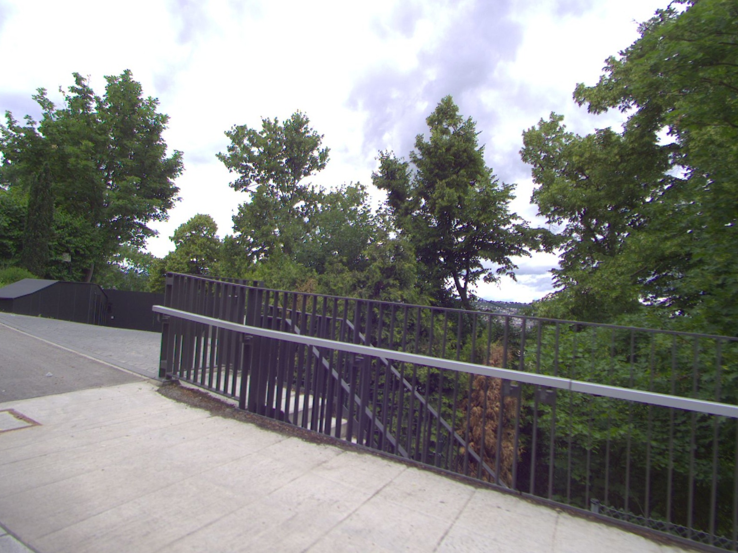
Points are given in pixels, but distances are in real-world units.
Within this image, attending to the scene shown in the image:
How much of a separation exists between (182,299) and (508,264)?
16.4 metres

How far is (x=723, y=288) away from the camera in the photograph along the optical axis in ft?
19.4

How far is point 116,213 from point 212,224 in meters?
25.6

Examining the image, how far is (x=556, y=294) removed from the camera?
17.9 metres

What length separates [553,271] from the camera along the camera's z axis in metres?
22.0

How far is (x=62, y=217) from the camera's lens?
15.6 metres

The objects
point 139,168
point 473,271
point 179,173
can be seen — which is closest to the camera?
point 139,168

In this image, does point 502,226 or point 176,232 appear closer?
point 502,226

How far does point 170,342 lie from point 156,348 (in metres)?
2.66

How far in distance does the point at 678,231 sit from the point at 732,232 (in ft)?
6.57

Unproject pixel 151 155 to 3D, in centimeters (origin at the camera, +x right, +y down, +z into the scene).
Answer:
(-852, -458, 1747)

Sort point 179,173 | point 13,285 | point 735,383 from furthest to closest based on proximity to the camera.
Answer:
point 179,173 > point 13,285 > point 735,383

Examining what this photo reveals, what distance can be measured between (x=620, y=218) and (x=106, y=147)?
823 inches

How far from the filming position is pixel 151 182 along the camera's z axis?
17684mm

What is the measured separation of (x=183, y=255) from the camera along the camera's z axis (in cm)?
3805

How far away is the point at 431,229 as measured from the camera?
20298 mm

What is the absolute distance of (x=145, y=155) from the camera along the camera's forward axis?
64.0 ft

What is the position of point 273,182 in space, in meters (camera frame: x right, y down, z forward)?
(-5.77, -5.43, 27.30)

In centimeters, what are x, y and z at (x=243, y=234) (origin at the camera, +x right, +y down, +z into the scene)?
(-679, -218, 2436)

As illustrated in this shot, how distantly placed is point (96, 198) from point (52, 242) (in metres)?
3.38

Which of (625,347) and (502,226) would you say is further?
(502,226)

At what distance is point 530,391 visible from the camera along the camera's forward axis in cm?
928

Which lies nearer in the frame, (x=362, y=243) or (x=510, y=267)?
(x=362, y=243)
